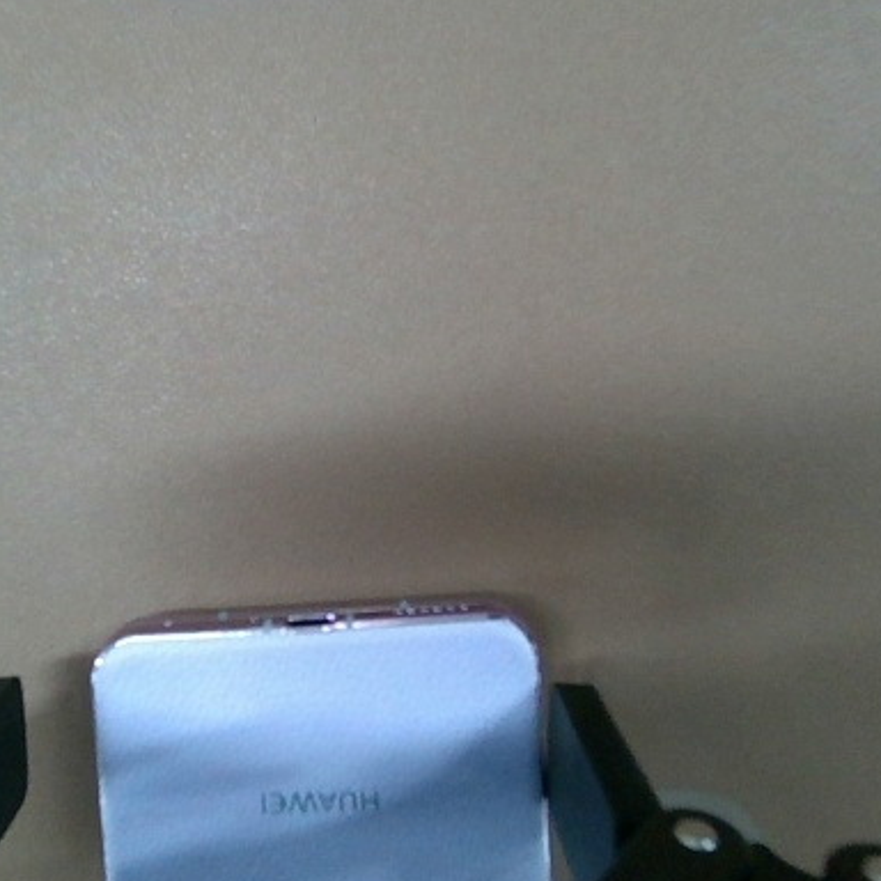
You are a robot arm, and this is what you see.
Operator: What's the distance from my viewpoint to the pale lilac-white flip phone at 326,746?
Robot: 14.3 centimeters
